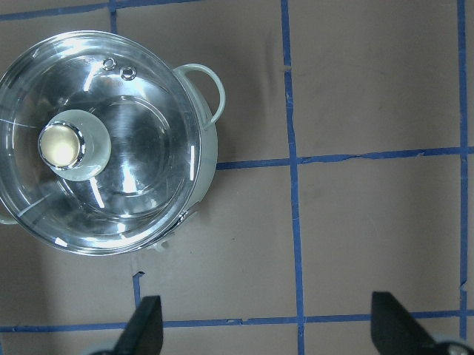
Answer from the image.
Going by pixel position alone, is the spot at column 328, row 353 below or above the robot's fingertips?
below
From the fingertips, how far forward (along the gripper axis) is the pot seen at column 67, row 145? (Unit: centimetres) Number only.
15.2
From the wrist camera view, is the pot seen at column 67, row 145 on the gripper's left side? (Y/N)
Y
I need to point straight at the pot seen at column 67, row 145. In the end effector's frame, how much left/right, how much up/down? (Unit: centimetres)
16.4 left and 7.0 up
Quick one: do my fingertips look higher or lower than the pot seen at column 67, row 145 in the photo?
lower
